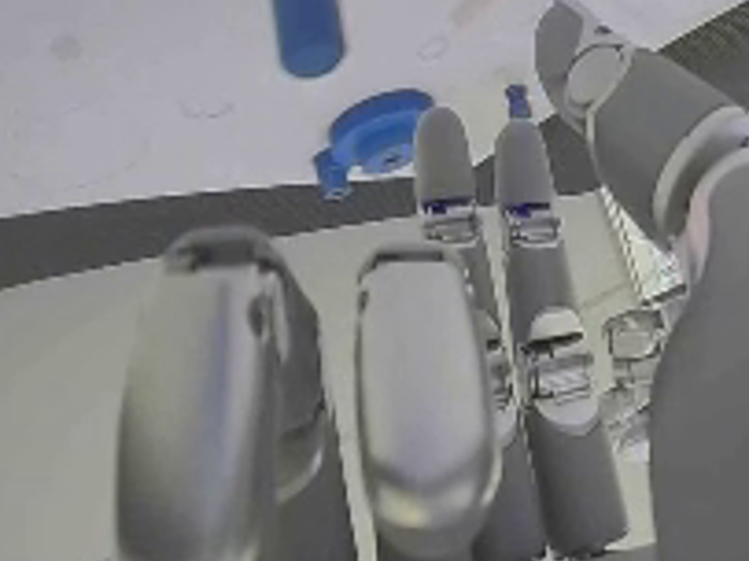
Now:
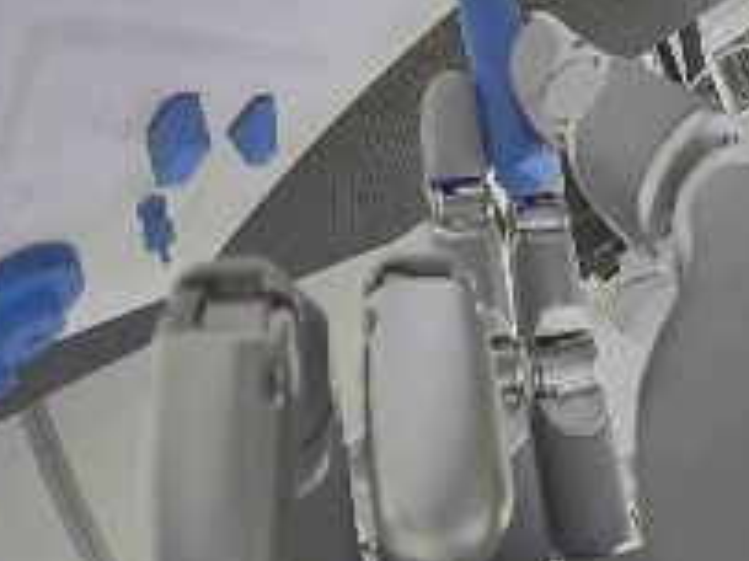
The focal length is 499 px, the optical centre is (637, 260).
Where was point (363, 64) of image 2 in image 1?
[671, 36]
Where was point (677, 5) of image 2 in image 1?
out of view
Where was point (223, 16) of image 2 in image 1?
out of view
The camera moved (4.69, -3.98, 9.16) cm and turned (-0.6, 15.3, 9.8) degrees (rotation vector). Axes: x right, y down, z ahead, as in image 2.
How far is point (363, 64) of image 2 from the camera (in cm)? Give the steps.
Match in image 1: (671, 36)
Lens distortion: too large to triangulate
Depth: about 20.1 cm
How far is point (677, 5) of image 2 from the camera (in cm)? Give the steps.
Match in image 1: out of view, so can't triangulate
Depth: about 45.4 cm
